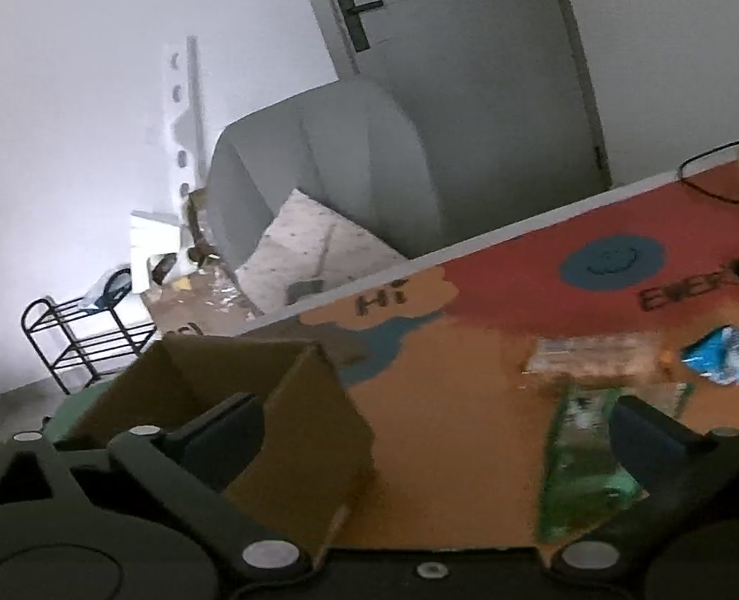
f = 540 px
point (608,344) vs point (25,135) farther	point (25,135)
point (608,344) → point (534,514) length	4.7 inches
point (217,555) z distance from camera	2.4 inches
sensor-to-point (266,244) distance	42.6 inches
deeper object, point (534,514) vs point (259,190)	point (259,190)
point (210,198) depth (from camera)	42.9 inches
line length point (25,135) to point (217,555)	93.5 inches
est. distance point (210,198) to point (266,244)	6.2 inches
